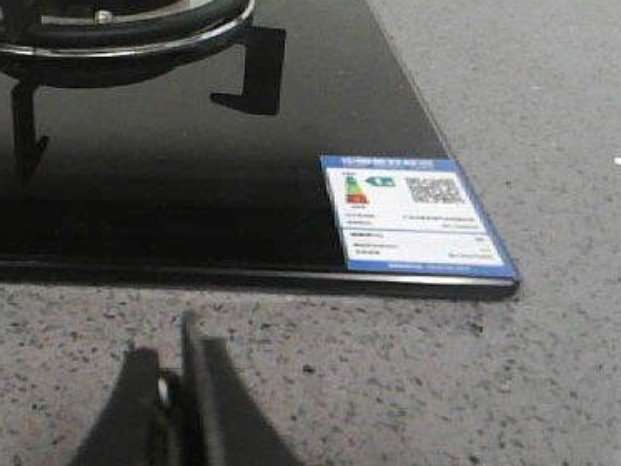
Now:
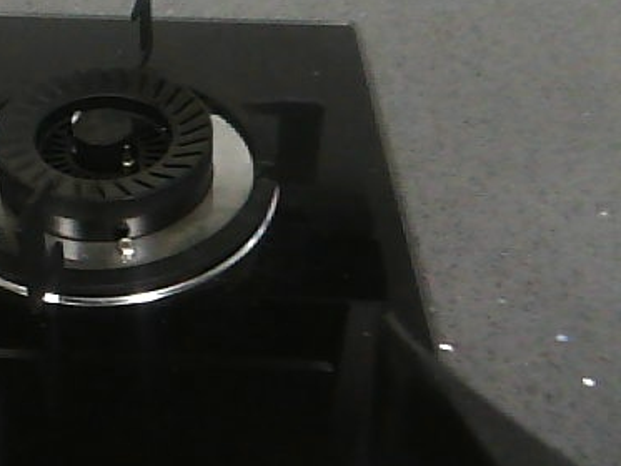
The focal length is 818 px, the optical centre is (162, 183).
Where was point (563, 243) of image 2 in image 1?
[537, 39]
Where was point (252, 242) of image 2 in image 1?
[230, 25]
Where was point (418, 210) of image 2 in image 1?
[394, 22]
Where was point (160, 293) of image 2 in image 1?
[137, 49]
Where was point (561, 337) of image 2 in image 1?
[539, 86]
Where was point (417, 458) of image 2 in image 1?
on the gripper
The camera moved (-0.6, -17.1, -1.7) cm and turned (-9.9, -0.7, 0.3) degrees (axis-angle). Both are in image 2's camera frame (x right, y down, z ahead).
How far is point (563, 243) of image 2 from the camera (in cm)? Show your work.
In image 1: (537, 39)
Lens distortion: small
Without the rotation = (537, 39) rotated by (9.9, 0.7, -0.3) degrees = (566, -116)
Parallax in y = -116 - 243 = -359 px
Pixels from centre = -116 - 183 = -299 px
Depth = (focal length * move down - pixels from centre * move ahead) / parallax = (818 * (-17.1) - (-299) * (-1.7)) / (-359) = (-13987.8 - 508.3) / (-359) = -14496.1 / (-359) = 40.4 cm
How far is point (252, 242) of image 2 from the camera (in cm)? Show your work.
In image 1: (230, 25)
Lens distortion: small
Without the rotation = (230, 25) rotated by (9.9, 0.7, -0.3) degrees = (243, -129)
Parallax in y = -129 - 242 = -371 px
Pixels from centre = -129 - 183 = -312 px
Depth = (focal length * move down - pixels from centre * move ahead) / parallax = (818 * (-17.1) - (-312) * (-1.7)) / (-371) = (-13987.8 - 530.4) / (-371) = -14518.2 / (-371) = 39.1 cm
